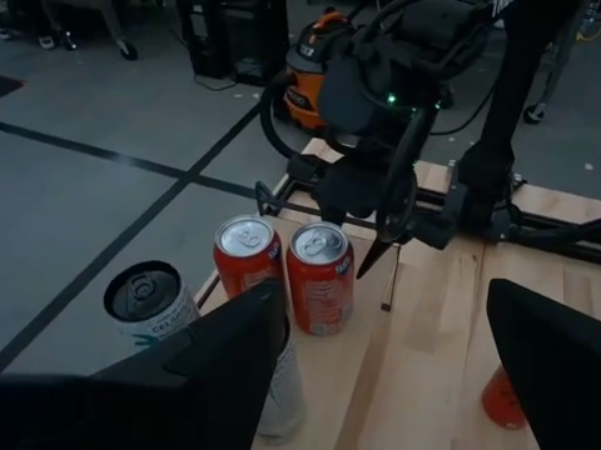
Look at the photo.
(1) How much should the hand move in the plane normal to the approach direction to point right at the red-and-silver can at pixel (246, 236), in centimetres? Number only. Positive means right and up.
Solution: -11.0, -7.9
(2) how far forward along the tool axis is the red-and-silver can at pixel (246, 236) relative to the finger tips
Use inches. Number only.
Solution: 9.9
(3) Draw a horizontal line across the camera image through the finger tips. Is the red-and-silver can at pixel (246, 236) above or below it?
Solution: above
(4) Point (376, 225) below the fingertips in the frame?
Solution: no
